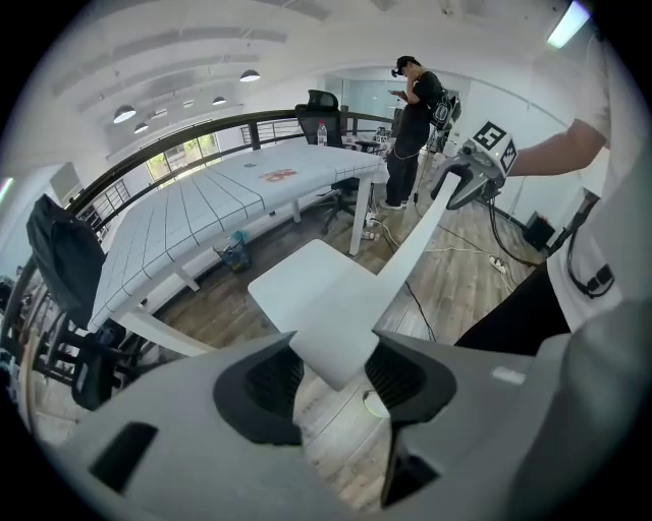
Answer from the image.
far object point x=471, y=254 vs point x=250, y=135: point x=471, y=254
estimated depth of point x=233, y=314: 35.6 inches
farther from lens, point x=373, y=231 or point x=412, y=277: point x=373, y=231
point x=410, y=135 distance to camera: 46.2 inches
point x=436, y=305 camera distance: 37.8 inches
